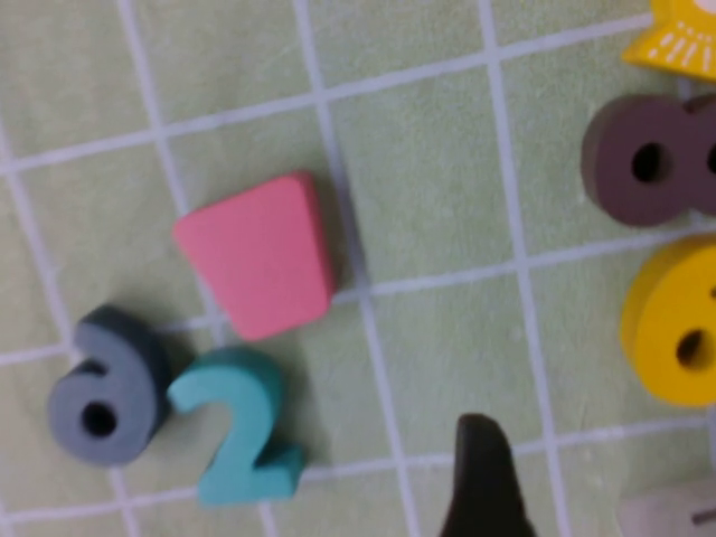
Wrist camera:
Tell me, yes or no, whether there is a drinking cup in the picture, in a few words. No, there is no cup.
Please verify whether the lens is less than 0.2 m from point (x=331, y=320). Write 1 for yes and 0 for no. 1
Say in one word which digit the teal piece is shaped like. two
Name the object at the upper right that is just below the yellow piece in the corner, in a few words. a dark purplish-brown number eight
